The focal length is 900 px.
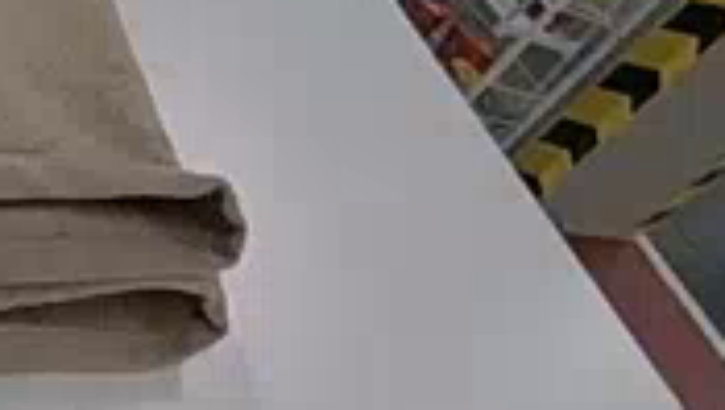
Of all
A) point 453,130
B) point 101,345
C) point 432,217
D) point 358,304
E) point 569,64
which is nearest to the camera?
point 101,345

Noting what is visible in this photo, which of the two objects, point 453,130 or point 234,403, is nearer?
point 234,403

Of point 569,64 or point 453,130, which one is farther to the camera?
point 569,64

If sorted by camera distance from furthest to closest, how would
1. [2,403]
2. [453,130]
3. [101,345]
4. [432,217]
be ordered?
[453,130], [432,217], [101,345], [2,403]

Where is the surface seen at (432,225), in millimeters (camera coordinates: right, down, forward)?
(36, 13, 515)

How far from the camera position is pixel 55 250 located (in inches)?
11.49

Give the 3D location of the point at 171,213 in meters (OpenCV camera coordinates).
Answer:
(-0.072, 0.003, 0.334)

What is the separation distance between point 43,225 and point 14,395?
6.1cm

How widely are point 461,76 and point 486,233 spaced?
138.6 cm

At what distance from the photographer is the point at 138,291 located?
32.6 centimetres

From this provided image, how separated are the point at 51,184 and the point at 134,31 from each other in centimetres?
18.1

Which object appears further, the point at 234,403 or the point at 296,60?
the point at 296,60

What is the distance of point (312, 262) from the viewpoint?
0.418m

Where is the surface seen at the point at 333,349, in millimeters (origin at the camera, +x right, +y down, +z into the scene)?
(-13, 61, 382)

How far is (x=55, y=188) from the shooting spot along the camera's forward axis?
0.964 feet

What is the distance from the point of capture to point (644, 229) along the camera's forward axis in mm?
3238

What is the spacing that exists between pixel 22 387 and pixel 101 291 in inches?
1.83

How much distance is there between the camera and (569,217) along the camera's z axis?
289.7cm

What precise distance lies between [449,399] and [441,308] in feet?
0.195

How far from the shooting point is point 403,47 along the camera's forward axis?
67.1cm

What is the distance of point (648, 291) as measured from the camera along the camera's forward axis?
10.312 feet

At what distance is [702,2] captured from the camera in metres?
2.287

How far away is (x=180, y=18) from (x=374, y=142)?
0.133 meters
